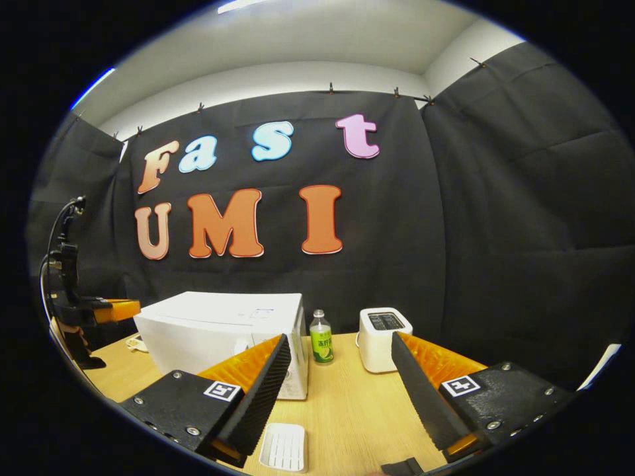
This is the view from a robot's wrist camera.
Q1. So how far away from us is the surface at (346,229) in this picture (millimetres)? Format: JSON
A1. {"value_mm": 822}

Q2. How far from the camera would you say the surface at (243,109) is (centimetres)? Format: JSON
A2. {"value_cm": 88.0}

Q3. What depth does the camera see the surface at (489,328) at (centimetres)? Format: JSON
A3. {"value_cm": 53.3}

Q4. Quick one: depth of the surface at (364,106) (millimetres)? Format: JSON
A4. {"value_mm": 880}

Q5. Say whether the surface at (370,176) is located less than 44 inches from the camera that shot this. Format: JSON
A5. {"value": true}

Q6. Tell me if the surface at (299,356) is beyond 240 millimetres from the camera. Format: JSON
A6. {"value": true}

